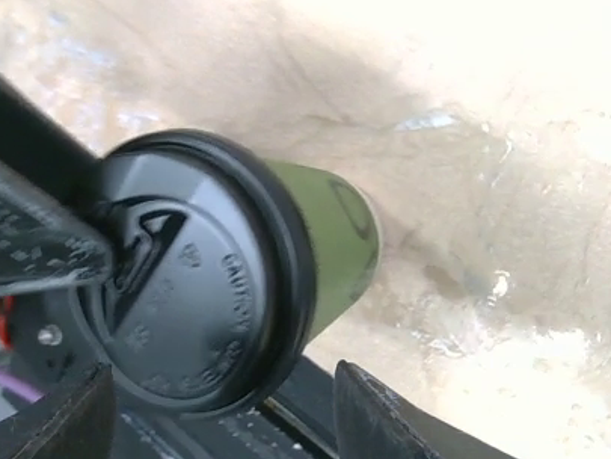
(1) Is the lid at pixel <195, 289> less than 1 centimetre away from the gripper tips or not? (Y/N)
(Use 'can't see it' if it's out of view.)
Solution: N
